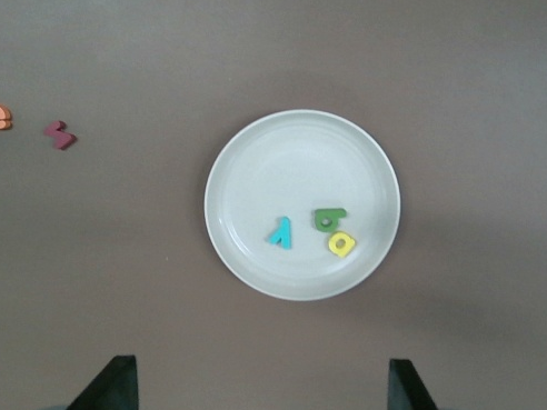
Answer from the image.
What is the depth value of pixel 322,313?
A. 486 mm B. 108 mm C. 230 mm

A

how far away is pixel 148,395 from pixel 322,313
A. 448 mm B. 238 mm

B

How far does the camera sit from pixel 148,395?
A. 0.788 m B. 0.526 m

B

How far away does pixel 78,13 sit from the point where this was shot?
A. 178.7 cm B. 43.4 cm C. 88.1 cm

B

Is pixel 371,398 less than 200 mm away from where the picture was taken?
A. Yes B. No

B

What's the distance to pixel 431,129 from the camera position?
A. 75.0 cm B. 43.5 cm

B

